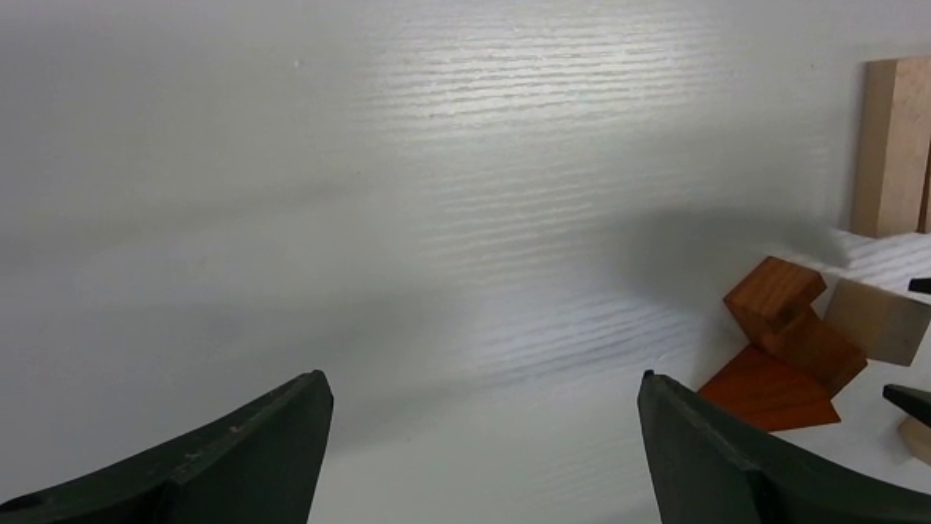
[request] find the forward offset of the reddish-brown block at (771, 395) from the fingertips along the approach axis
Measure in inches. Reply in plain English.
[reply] 2 in forward.
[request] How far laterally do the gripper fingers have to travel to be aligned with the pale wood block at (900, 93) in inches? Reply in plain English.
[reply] Estimate: 7 in to the right.
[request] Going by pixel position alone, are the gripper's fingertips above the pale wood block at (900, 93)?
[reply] No.
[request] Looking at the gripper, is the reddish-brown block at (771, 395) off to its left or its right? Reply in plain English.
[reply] Looks like right.
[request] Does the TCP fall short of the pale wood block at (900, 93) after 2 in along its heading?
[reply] Yes.
